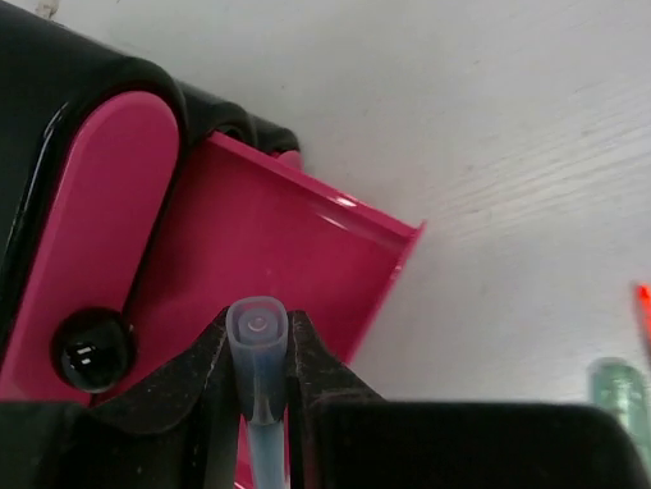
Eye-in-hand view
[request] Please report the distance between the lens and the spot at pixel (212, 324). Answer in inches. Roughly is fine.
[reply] 5 inches.
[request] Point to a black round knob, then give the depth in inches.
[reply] (94, 350), 6 inches
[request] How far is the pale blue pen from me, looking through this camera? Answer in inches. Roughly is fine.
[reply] 5 inches.
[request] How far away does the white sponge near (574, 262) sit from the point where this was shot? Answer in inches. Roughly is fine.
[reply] Not in view.
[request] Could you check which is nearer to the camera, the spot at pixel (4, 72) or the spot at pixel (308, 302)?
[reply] The spot at pixel (4, 72).
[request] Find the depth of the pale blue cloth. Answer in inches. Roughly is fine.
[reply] Not found.
